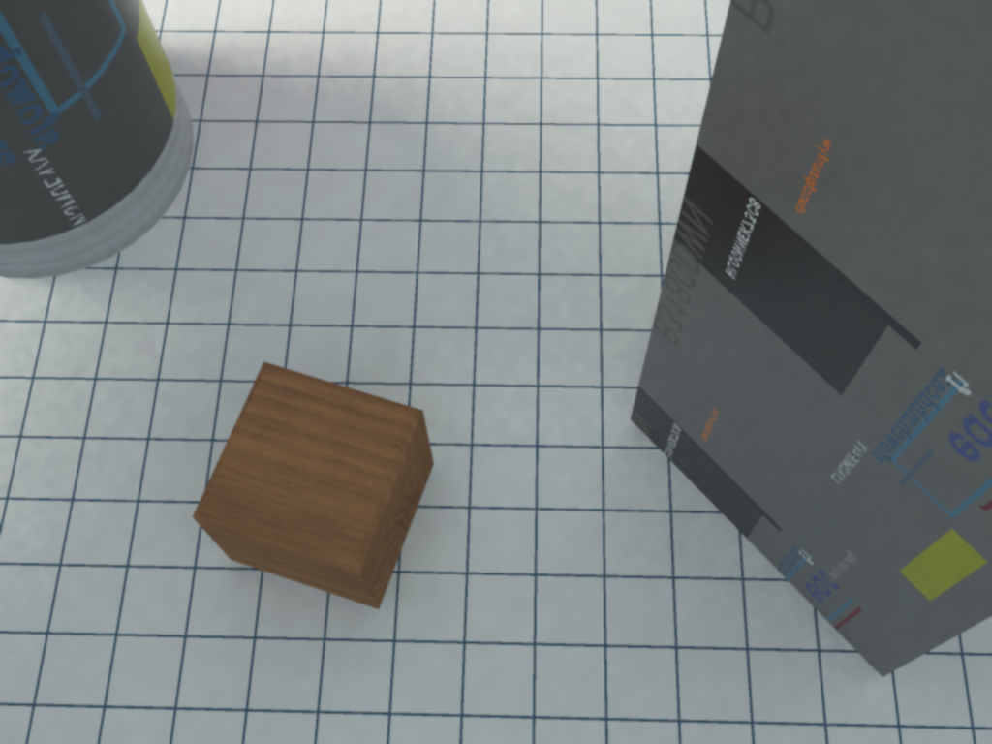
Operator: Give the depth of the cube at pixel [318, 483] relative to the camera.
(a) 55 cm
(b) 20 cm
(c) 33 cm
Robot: b
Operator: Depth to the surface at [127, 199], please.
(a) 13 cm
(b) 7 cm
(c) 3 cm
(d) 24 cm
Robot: d
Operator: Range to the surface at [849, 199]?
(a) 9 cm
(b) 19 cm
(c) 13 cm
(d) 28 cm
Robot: c
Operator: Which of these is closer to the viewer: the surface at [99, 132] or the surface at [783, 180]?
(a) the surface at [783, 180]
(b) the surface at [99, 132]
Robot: a
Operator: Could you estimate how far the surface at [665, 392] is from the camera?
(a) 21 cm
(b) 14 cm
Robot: a
